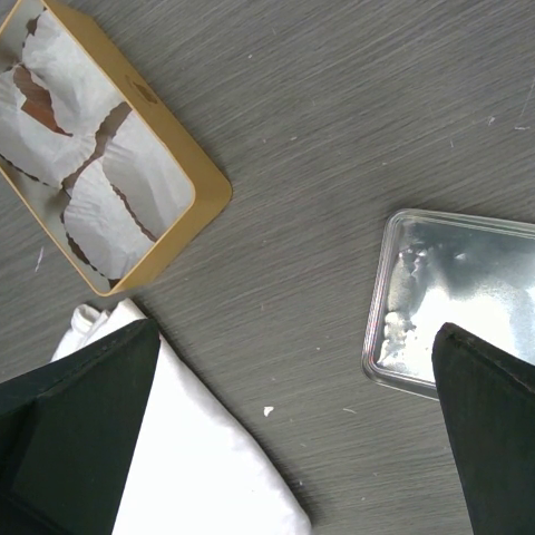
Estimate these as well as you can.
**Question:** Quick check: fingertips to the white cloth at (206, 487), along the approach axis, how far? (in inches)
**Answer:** approximately 1.2 in

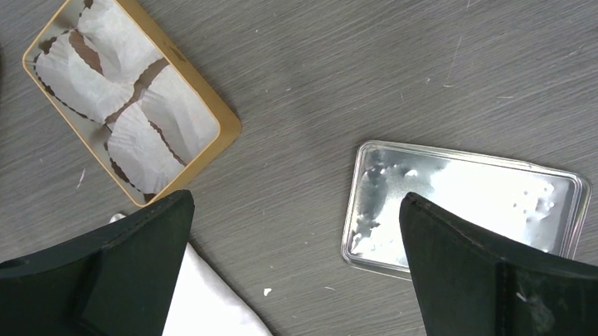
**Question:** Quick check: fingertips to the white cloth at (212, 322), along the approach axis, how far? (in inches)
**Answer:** approximately 0.8 in

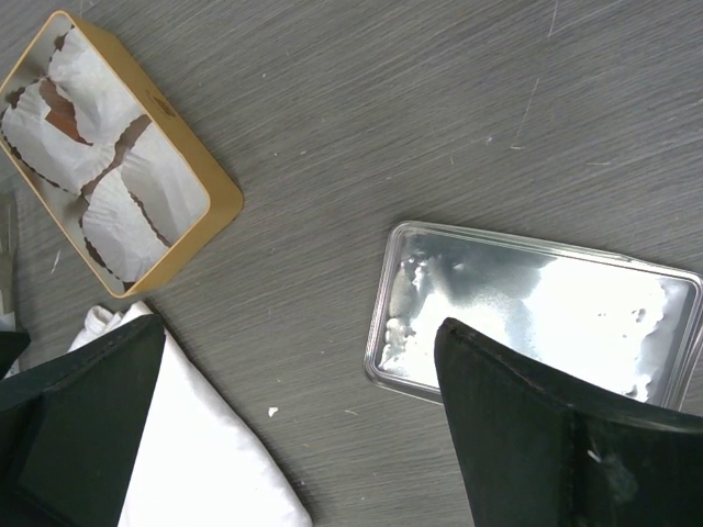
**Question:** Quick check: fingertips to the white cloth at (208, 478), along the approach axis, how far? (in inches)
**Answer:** approximately 1.4 in

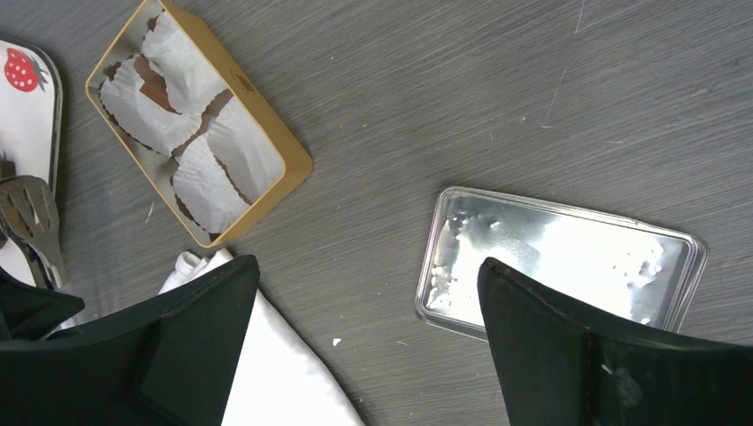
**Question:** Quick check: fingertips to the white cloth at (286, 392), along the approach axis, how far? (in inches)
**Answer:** approximately 1.0 in

